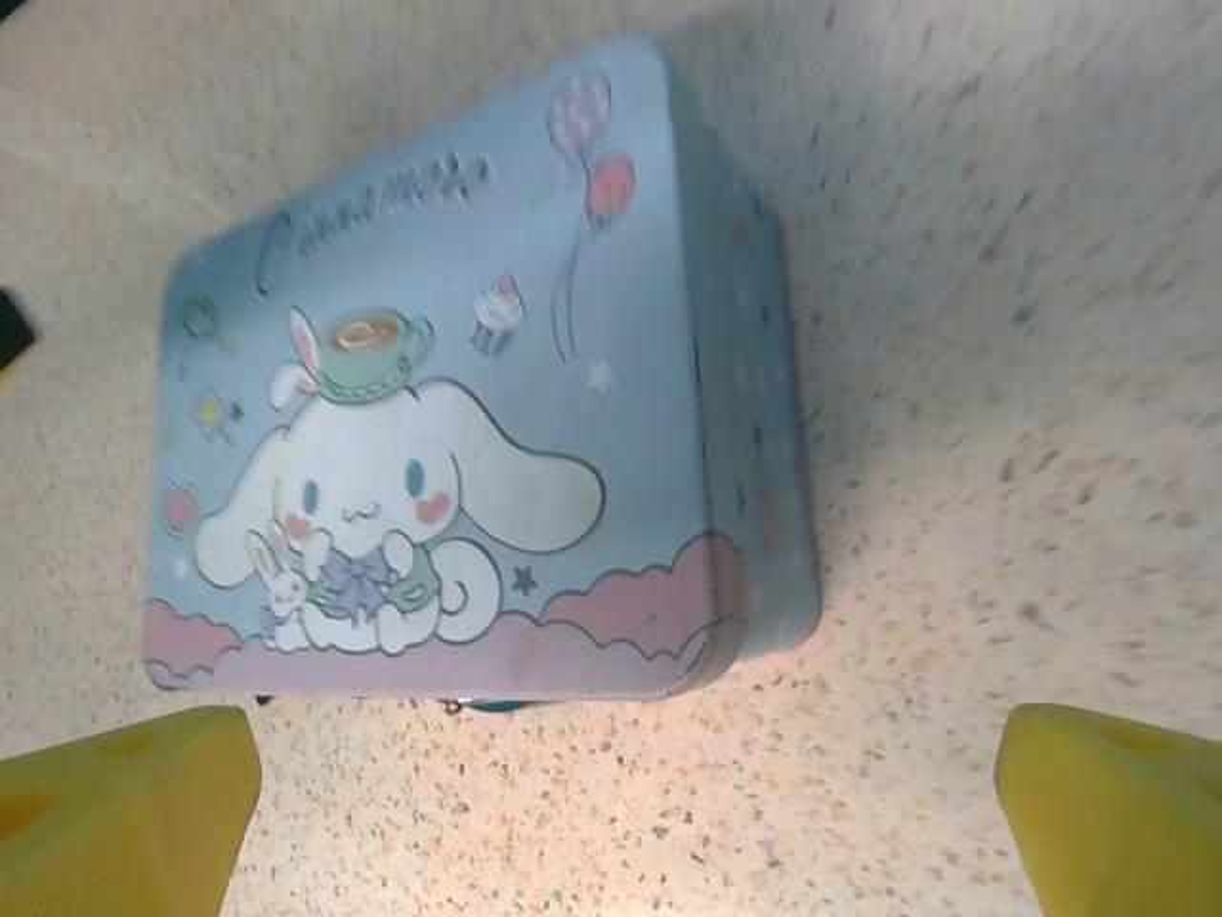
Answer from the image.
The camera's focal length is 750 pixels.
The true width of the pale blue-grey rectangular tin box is 12.7 centimetres.
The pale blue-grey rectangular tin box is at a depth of 15.3 centimetres.
